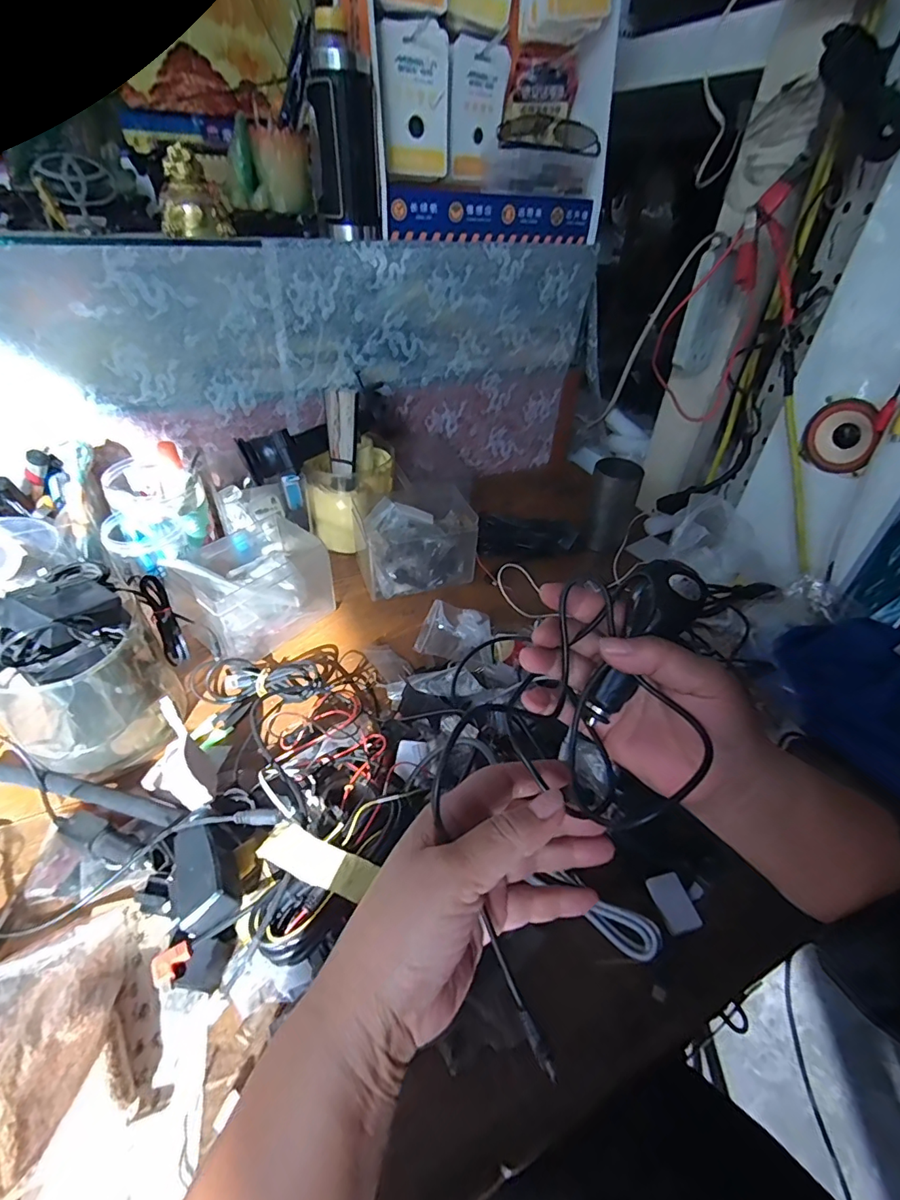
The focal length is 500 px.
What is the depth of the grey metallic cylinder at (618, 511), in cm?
69.6
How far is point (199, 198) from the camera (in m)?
0.514
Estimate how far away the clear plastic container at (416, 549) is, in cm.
62.9
